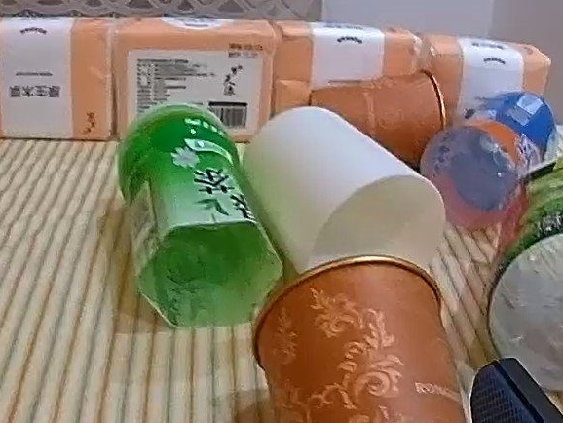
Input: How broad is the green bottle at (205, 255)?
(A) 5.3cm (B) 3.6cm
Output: (A)
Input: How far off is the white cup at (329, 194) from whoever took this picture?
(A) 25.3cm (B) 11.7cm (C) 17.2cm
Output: (A)
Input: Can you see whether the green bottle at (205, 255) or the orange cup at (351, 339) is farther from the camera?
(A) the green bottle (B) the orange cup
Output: (A)
